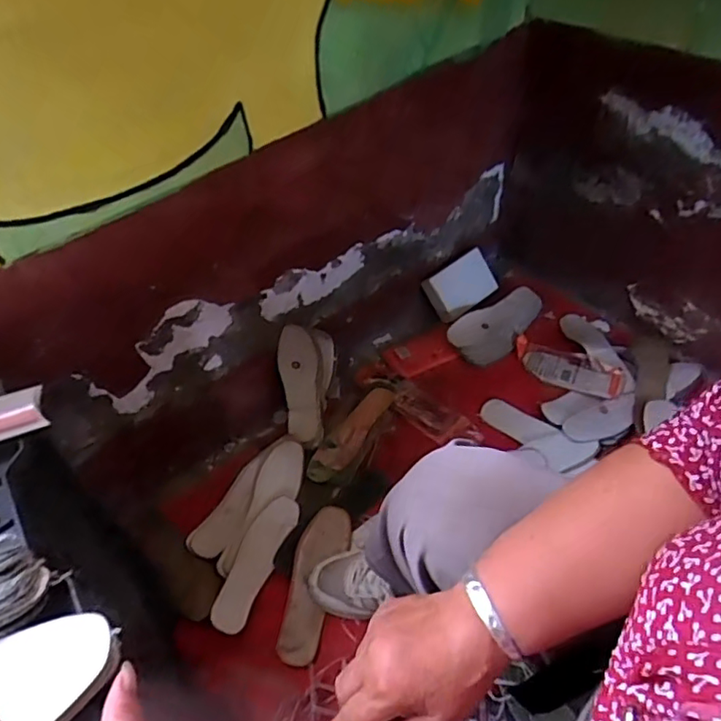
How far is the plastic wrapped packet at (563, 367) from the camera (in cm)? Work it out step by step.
Endpoints: (517, 352), (623, 390)
Real span: about 21.5 cm
Span in pixels = sqrt((623 - 517)^2 + (390 - 352)^2) = 113 px
Focal length: about 570 px
Distance from the camera = focal length * real span / span in pixels = 570 * 21.5 / 113 = 108.5 cm
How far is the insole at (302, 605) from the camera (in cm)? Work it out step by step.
Endpoints: (335, 507), (287, 665)
Real span: about 24.9 cm
Span in pixels = sqrt((335 - 287)^2 + (665 - 507)^2) = 165 px
Distance from the camera = focal length * real span / span in pixels = 570 * 24.9 / 165 = 86.0 cm
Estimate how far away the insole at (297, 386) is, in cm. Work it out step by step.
Endpoints: (298, 325), (304, 446)
Real span: about 21.6 cm
Span in pixels = sqrt((304 - 298)^2 + (446 - 325)^2) = 121 px
Distance from the camera = focal length * real span / span in pixels = 570 * 21.6 / 121 = 101.8 cm
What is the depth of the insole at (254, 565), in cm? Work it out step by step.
Endpoints: (287, 497), (219, 631)
Real span: about 22.9 cm
Span in pixels = sqrt((287 - 219)^2 + (631 - 497)^2) = 150 px
Distance from the camera = focal length * real span / span in pixels = 570 * 22.9 / 150 = 87.0 cm
